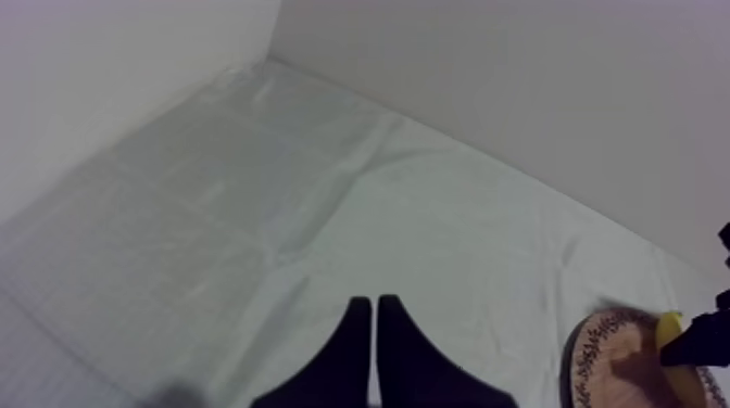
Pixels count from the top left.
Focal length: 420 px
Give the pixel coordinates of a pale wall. (523,77)
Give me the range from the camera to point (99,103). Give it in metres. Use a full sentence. The estimated depth of point (99,103) from the camera is 0.379 m.
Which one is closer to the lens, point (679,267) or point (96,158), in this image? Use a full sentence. Of point (96,158) and point (679,267), the one nearer the lens is point (96,158).
